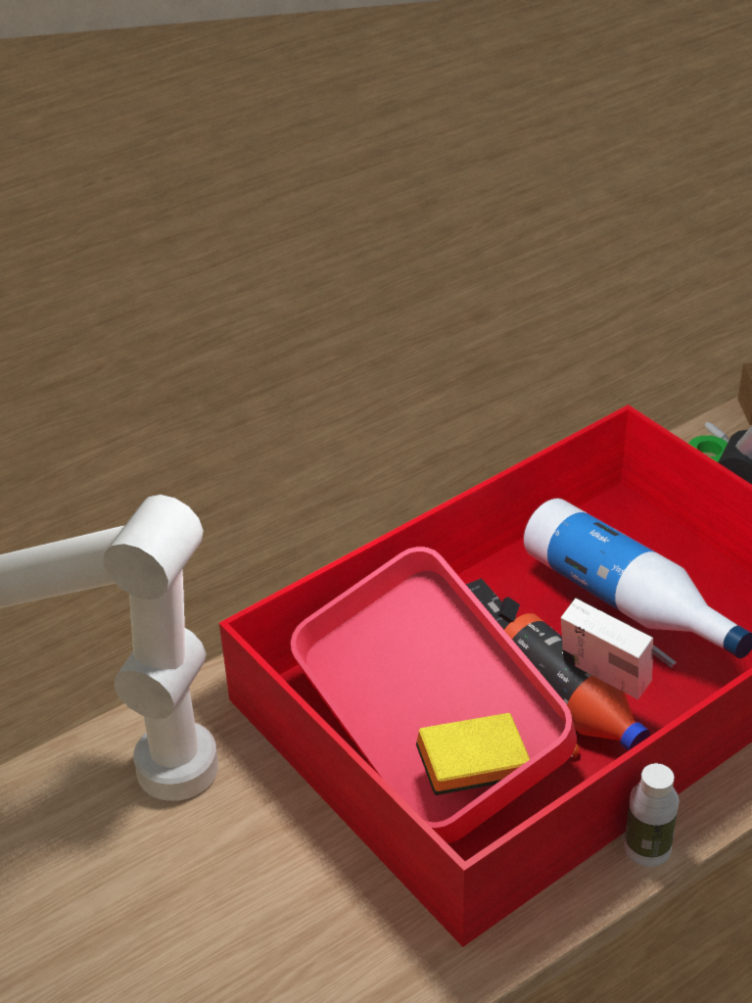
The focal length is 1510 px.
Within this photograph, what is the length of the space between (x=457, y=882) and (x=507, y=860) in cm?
5.3

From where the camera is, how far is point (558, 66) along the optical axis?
174.45 inches

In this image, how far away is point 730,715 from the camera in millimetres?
1529

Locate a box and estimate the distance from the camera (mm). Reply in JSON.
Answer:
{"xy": [607, 648], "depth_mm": 1519}

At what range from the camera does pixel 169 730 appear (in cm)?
151.2

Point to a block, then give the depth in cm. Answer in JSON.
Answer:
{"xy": [508, 609], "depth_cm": 164.5}

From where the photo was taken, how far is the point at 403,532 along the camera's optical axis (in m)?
1.70

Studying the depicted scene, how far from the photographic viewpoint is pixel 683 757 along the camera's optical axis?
1510mm

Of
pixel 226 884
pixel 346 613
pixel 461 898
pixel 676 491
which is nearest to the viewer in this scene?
pixel 461 898

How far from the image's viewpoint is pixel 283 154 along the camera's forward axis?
159.84 inches

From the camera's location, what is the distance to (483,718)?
152.4 centimetres

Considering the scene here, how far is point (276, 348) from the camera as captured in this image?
11.031 feet

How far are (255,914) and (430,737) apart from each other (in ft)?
0.79

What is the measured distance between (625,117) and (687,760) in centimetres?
298.7

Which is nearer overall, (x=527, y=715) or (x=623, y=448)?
(x=527, y=715)

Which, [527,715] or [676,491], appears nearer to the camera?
[527,715]

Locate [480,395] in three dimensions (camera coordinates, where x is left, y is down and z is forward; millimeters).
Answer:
(-222, -226, 3208)

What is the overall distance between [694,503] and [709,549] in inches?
2.31

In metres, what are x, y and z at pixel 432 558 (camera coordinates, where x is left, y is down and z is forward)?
(-0.061, 0.062, 1.639)
